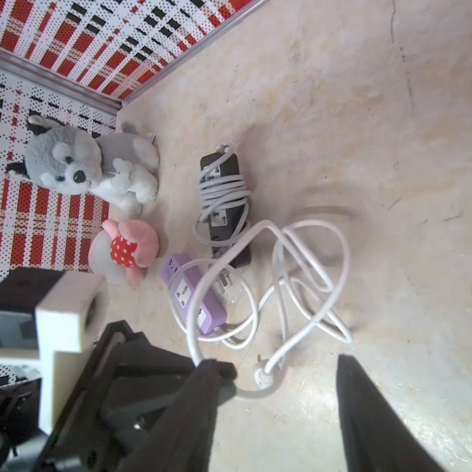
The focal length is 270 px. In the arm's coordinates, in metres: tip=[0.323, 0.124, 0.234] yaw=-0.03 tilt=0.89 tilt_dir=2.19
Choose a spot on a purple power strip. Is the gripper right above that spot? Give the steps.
Purple power strip: at (211, 318)
Where the gripper would land: (409, 322)
Offset right in the image: about -0.269 m
Offset up in the image: about -0.012 m
Image right, in the arm's axes = (cos(yaw), sin(yaw)) = (cos(-0.03), sin(-0.03)) = (1.000, -0.030)
Image up, in the arm's axes = (-sin(yaw), cos(yaw)) = (0.030, 1.000)
Move = offset right * image right + offset up * image up = -0.269 * (1.000, -0.030) + (-0.012) * (0.030, 1.000) = (-0.269, -0.004) m
Target = tip + move = (0.323, 0.124) + (-0.269, -0.004) = (0.054, 0.120) m
Length of the move = sqrt((-0.269)^2 + (-0.004)^2) = 0.269 m
Lined up (within 0.02 m)? 0.269 >= 0.02, so no
